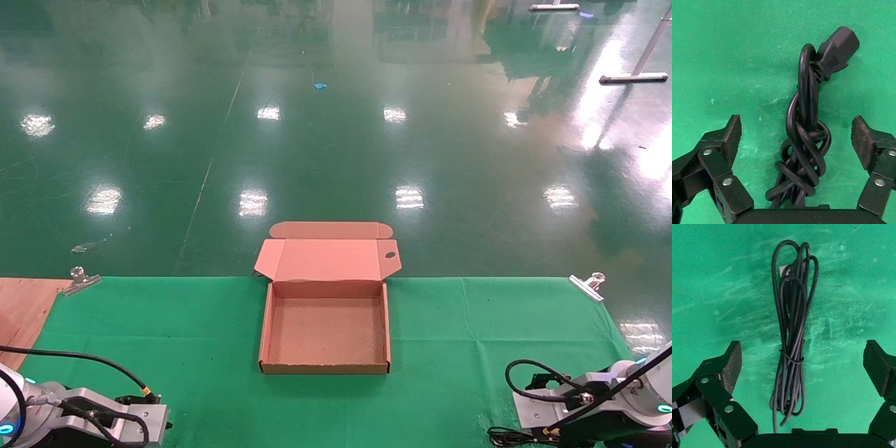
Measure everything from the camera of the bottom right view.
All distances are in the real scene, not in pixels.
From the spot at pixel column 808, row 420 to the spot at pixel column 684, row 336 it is 137 mm.
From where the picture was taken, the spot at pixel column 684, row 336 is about 169 mm away.
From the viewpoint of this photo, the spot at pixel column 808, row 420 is 199 mm away.
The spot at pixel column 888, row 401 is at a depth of 85 mm.
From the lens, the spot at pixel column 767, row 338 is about 174 mm away.
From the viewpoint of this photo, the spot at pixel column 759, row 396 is 189 mm away.
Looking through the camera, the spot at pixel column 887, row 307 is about 173 mm away.
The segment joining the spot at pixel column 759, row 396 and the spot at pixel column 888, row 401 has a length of 127 mm.
